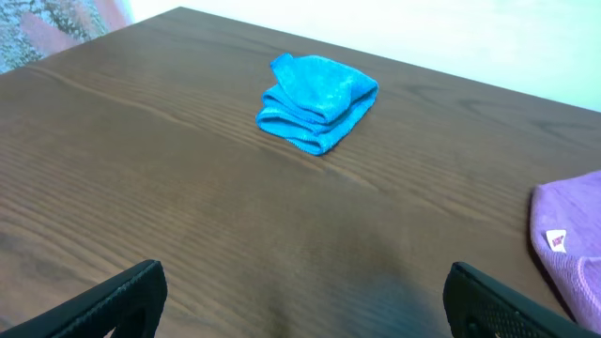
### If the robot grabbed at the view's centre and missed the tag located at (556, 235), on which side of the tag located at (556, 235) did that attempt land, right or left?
Left.

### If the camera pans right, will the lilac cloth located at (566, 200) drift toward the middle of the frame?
Yes.

